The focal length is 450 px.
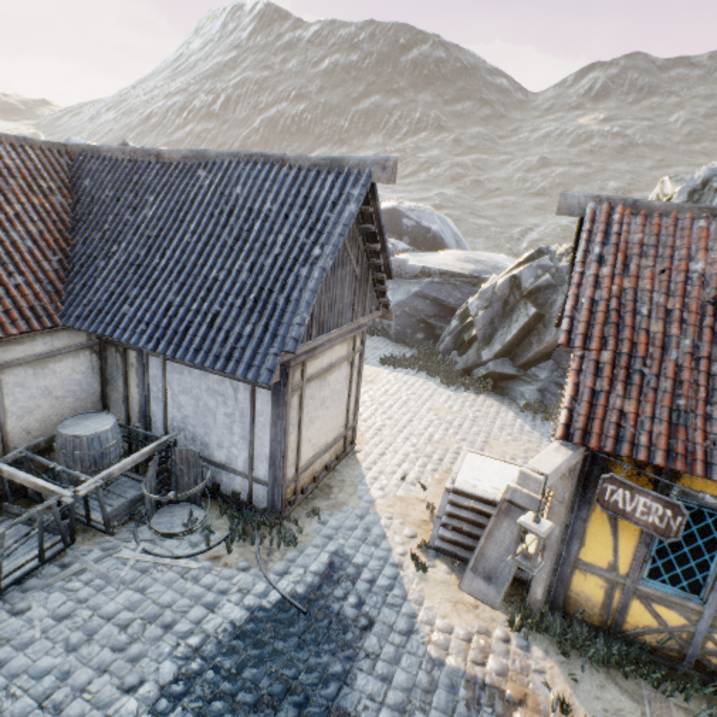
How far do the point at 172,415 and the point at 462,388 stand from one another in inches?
364

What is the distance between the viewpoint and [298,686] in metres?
5.45

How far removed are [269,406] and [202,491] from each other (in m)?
2.15

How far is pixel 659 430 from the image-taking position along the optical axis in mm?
5285

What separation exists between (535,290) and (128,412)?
12.2 meters

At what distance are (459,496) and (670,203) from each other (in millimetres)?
5652

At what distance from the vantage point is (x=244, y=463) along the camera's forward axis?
8.06 meters

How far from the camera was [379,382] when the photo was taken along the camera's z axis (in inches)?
573

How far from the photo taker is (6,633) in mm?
5723

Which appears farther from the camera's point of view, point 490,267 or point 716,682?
point 490,267

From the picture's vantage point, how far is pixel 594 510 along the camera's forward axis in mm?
6007

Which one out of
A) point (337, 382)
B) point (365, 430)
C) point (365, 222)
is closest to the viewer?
point (365, 222)

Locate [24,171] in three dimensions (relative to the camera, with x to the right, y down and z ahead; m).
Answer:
(-6.55, -3.70, 8.82)

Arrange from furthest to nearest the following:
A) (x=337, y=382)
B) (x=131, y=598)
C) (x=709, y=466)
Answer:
(x=337, y=382) > (x=131, y=598) > (x=709, y=466)

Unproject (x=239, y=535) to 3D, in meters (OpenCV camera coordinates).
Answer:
(-1.95, 2.89, 7.56)

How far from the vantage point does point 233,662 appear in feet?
18.5

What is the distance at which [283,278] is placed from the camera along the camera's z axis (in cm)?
683

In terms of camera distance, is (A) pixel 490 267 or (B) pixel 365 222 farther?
(A) pixel 490 267

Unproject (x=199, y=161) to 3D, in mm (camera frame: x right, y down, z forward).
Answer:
(-3035, -3786, 8557)

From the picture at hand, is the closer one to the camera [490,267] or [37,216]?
[37,216]

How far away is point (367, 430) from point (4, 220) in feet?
27.8

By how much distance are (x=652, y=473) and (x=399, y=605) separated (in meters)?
3.82

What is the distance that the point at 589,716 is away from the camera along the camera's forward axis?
5436 mm
